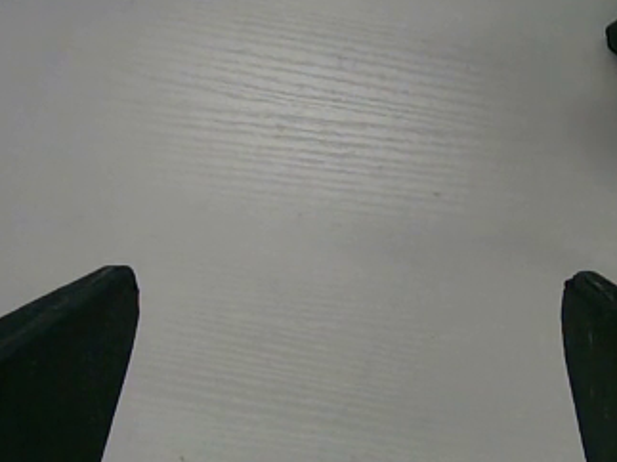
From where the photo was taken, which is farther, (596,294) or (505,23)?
(505,23)

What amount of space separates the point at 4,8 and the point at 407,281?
8.84 inches

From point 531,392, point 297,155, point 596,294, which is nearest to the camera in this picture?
point 596,294

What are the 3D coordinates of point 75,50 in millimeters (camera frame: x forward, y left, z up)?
(348, 106, 83)

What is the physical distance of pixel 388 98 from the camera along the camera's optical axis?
334 mm

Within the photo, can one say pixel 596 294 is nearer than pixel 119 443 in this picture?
Yes

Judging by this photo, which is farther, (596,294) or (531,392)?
(531,392)

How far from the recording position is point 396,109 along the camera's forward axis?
0.333 metres

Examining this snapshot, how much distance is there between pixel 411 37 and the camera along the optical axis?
13.25 inches

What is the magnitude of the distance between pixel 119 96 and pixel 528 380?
22.0 centimetres

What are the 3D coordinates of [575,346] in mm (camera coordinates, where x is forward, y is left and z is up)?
(134, -49, -21)

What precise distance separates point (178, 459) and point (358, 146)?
15.4cm

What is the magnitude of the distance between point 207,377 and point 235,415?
0.020 metres

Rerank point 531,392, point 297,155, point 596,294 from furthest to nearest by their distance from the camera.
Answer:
point 297,155 → point 531,392 → point 596,294

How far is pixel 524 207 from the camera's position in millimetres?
323

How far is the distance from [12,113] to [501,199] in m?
0.223

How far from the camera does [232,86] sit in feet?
1.115

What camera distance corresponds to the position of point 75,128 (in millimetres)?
343

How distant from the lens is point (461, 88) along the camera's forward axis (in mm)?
332

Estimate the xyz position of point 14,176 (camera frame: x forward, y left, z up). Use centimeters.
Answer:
(34.2, 13.0, 2.5)

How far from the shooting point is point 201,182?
1.100 ft

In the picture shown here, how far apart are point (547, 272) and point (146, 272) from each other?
0.174 m

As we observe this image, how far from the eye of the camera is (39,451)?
0.368 feet
